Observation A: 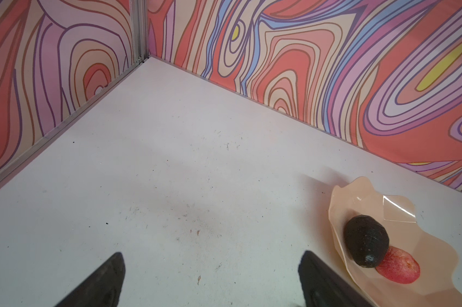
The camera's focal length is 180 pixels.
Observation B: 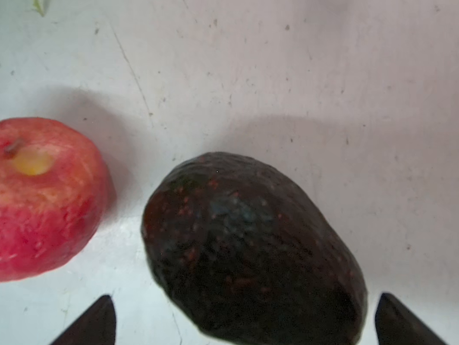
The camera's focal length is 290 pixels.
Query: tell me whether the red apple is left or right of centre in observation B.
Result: left
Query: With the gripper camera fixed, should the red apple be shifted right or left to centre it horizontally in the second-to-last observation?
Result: left
